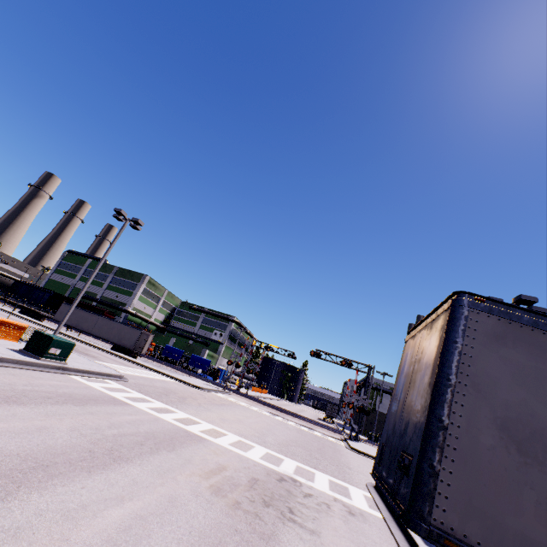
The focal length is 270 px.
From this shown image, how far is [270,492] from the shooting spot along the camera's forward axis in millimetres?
7754

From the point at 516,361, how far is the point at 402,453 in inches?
74.3

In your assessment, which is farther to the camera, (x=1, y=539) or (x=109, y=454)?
(x=109, y=454)

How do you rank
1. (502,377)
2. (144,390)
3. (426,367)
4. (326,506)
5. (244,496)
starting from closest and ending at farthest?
1. (502,377)
2. (426,367)
3. (244,496)
4. (326,506)
5. (144,390)

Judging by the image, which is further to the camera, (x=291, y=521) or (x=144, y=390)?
(x=144, y=390)

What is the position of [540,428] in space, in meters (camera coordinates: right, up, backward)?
(2.93, -1.70, -3.00)

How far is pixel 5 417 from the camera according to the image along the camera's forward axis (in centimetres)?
643

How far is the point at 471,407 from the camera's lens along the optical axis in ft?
10.5

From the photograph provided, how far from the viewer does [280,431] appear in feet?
66.2

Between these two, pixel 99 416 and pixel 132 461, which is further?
pixel 99 416

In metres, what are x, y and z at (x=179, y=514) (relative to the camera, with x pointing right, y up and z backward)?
(-1.75, -4.49, -5.08)

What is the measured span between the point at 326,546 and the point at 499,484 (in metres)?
4.92

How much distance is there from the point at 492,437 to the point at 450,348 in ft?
3.25

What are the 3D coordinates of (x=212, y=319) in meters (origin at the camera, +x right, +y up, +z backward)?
(-15.56, -11.64, -69.62)

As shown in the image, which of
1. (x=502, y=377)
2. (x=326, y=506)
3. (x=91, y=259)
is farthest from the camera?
(x=91, y=259)

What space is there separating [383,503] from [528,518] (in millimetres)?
10273

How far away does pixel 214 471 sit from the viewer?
7828mm

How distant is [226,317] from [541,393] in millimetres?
66655

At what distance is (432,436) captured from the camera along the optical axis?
10.3 feet

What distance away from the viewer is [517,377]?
3.24m

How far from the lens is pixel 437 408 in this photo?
3.26 meters

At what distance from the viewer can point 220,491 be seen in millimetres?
6648

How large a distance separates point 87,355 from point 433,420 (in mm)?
27206
